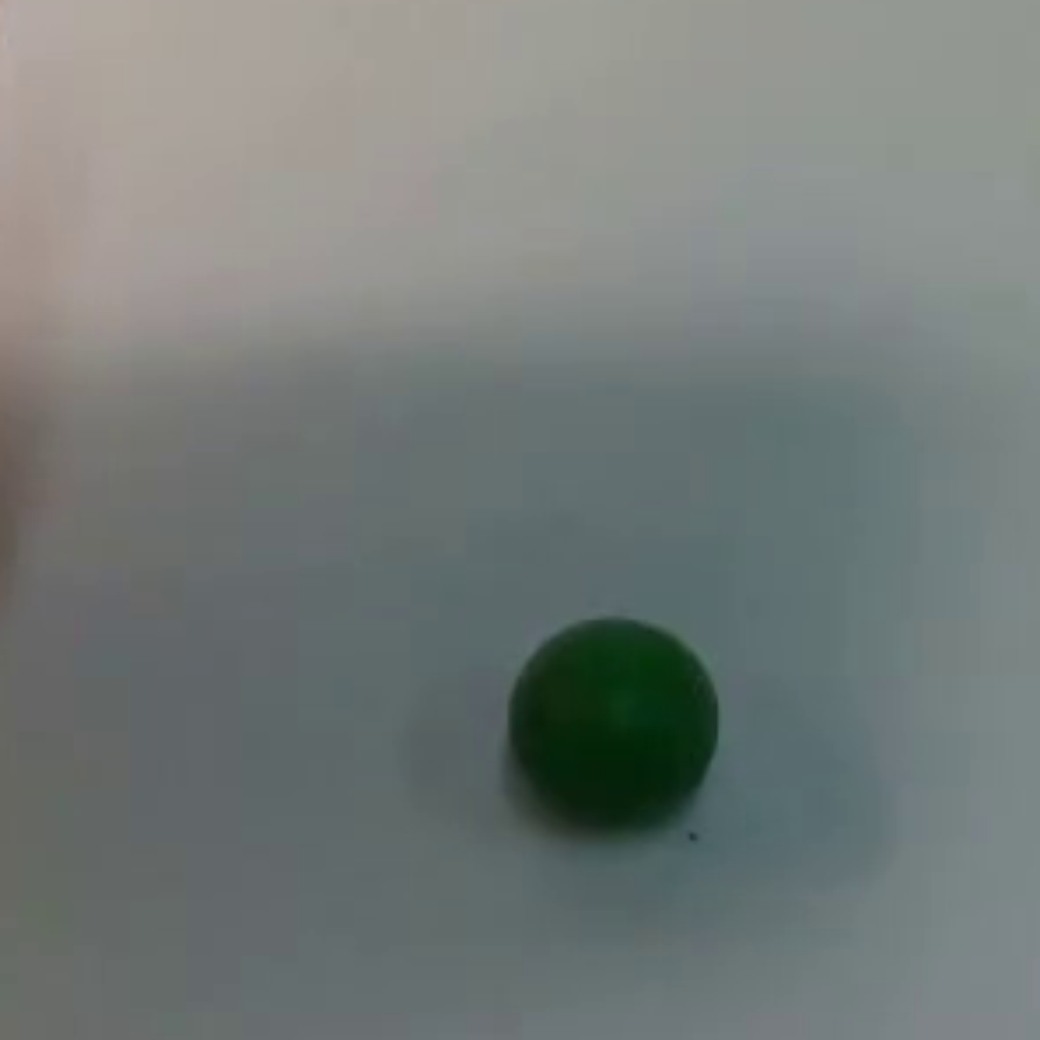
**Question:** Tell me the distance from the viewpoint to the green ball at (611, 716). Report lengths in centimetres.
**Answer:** It's roughly 43.0 cm from the lens.

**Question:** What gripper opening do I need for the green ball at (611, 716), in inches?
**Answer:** 1.7 in wide.

